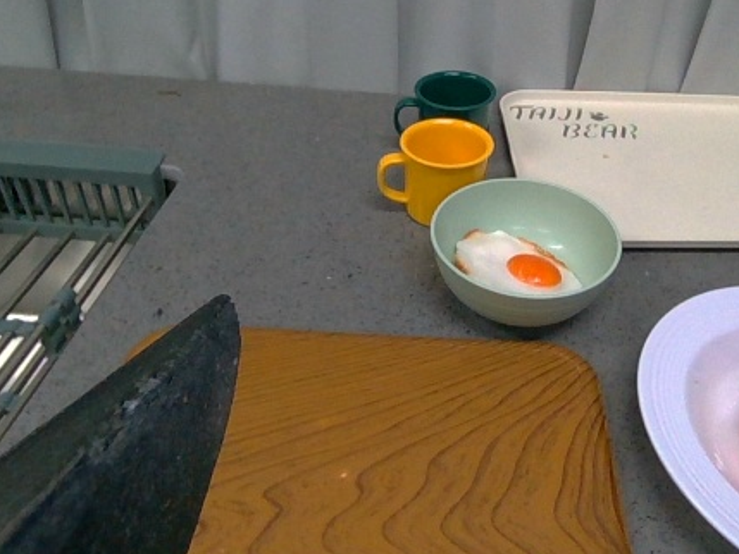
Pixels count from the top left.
[request] In the gripper frame, how far must I translate up or down so I'm aligned with the plate at (683, 375), in millimetres? Roughly is fine.
[reply] 237 down
[request] Please say distance from gripper finger tip until the wooden board at (409, 463). Give it in millimetres. Roughly is fine. Just the number.
[reply] 302
[request] Is the plate at (683, 375) on the left or right of the gripper as seen in the photo?
[reply] right
[request] Along the gripper's pointing direction, how far is the fingertip plane from the plate at (683, 375), in millimetres? Roughly is fine. Just the number.
[reply] 227
